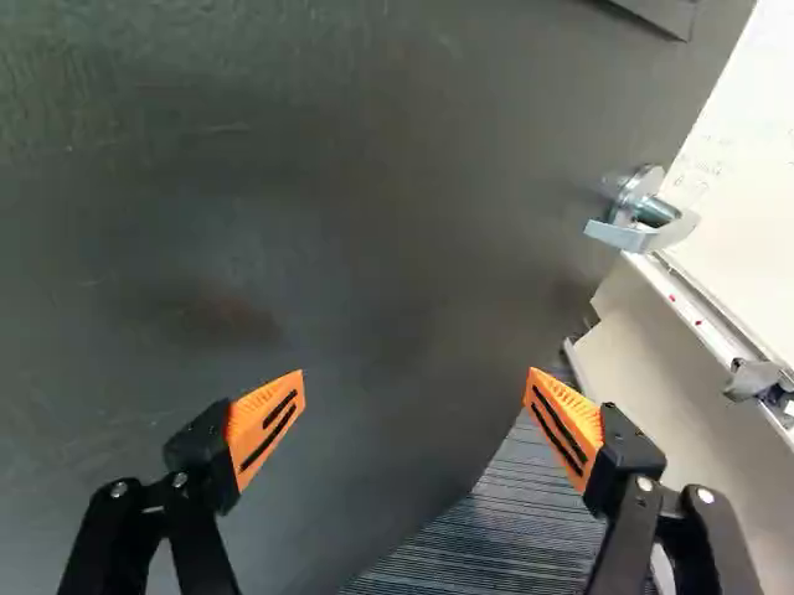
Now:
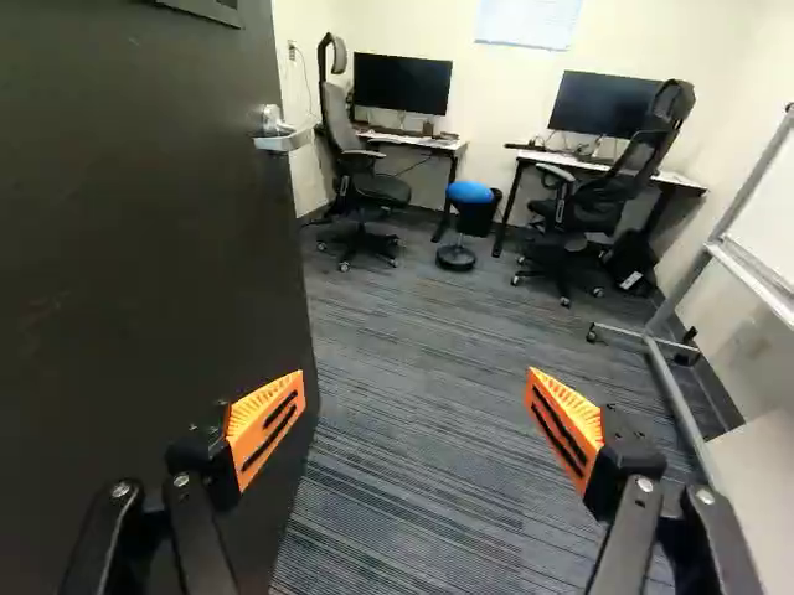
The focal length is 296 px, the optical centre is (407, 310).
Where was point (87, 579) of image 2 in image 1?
on the gripper
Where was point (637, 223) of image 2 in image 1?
hidden
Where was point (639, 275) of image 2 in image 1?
hidden
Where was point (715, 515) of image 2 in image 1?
on the gripper
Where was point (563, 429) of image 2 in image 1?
on the gripper
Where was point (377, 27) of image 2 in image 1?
out of view
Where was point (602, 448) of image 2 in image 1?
on the gripper
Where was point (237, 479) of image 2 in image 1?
on the gripper
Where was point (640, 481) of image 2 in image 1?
on the gripper
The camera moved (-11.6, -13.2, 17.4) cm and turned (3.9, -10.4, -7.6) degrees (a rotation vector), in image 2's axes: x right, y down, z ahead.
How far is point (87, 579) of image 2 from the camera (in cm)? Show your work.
Same point in image 1: it moves with the camera, so can't triangulate
Depth: about 7.2 cm
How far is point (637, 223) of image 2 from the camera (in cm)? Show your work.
Same point in image 1: hidden, so can't triangulate
Depth: about 249.5 cm
